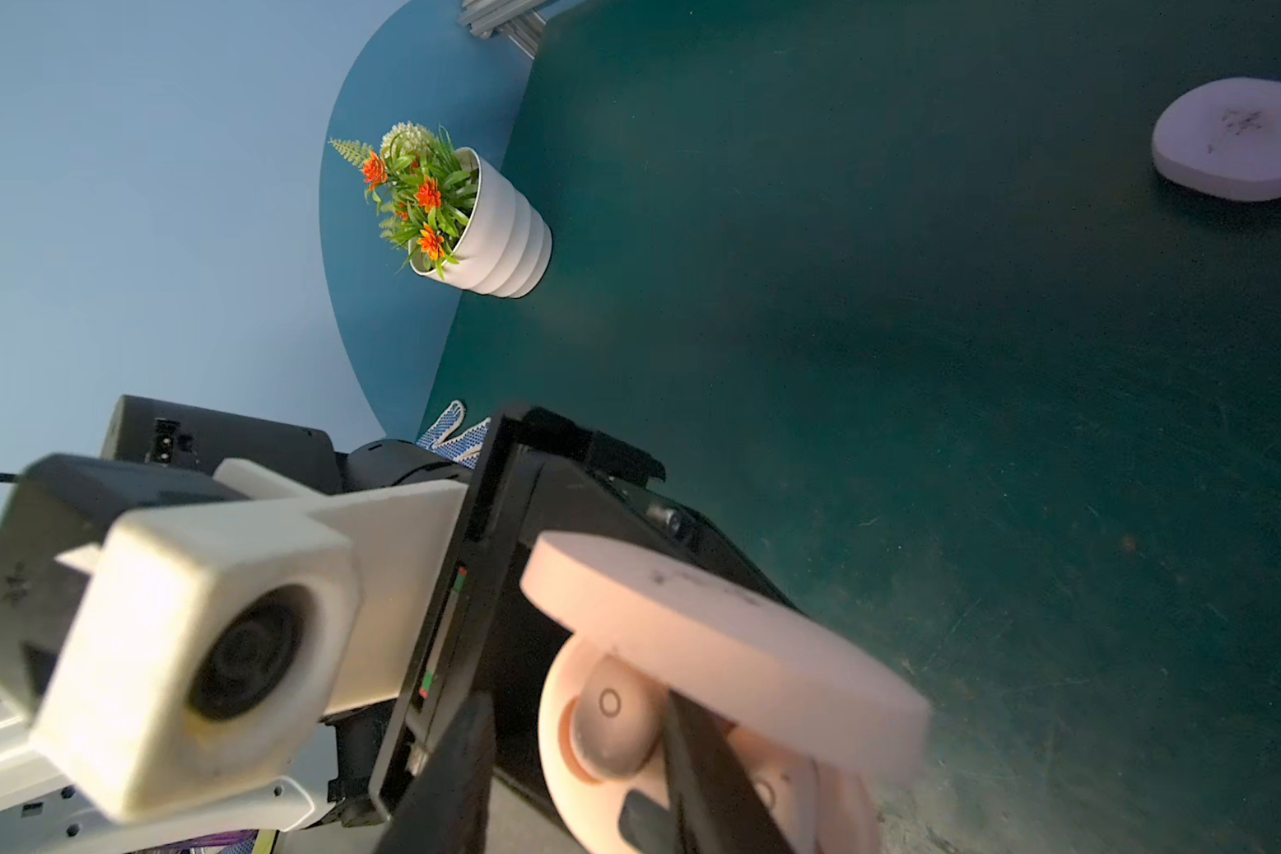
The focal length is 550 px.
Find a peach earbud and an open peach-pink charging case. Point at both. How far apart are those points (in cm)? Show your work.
Peach earbud: pixel (605, 721), depth: about 9.0 cm
Open peach-pink charging case: pixel (720, 634), depth: about 6.7 cm
Gap in the image plane: about 2.6 cm
Depth gap = 9.0 - 6.7 = 2.3 cm
Straight-line distance = sqrt(gap in the image plane^2 + depth gap^2) = sqrt(2.6^2 + 2.3^2) = 3.5 cm
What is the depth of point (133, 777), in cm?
6.4
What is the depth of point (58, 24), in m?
0.494
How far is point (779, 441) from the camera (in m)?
0.384
